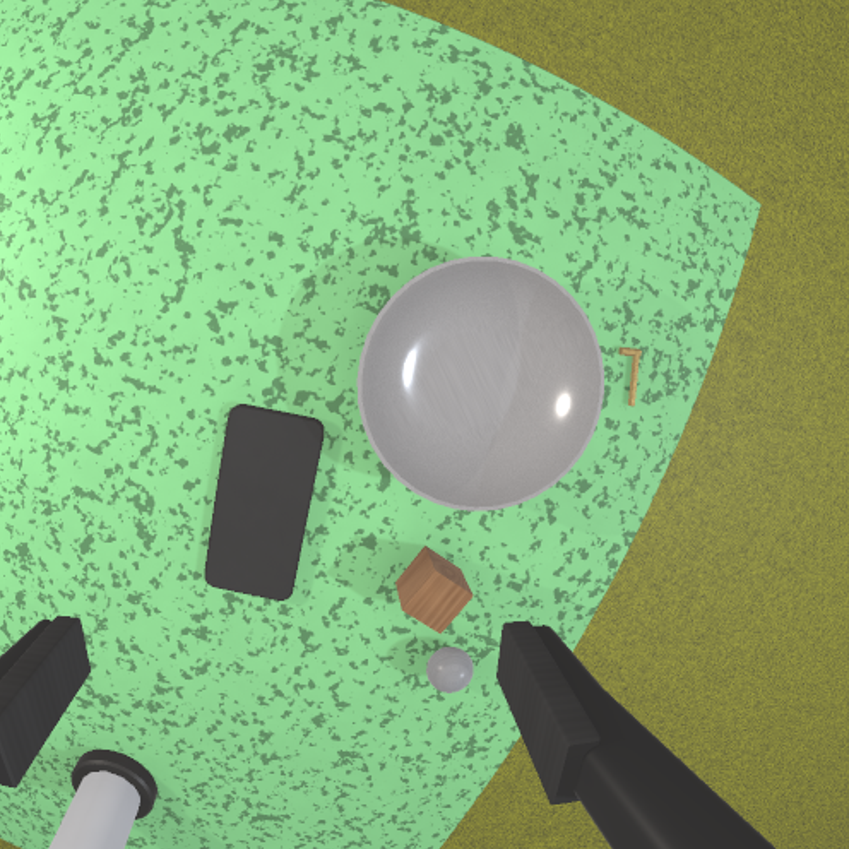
Lining up with the ball seen at column 449, row 670 — what's the left/right and up/down move for the gripper? Give it in cm. Positive means right and down.
Answer:
(+9.8, +20.9)
How far should the end effector advance along its axis to be level with the phone seen at column 262, row 500? Give it in cm.
Answer:
33.3
Please report the distance between the fingertips and the block seen at column 433, row 589. Give it in cm.
Answer:
32.9
Before grasping the hex key seen at column 634, row 370, what lateral and vertical alignment move is needed? Give it in cm. Count right and down as positive.
Answer:
(+24.6, -3.1)
fingertips to the bowl seen at column 480, row 384 under 52 centimeters? Write 1 for yes and 0 for no.
Answer:
1
How far forward must the end effector still travel before its fingertips draw even with the hex key seen at column 634, row 370? Give it in cm.
Answer:
33.8
How far is the ball seen at column 449, row 670 in front of your fingers, counting only the gripper's forward direction? Give it in cm.
Answer:
30.7
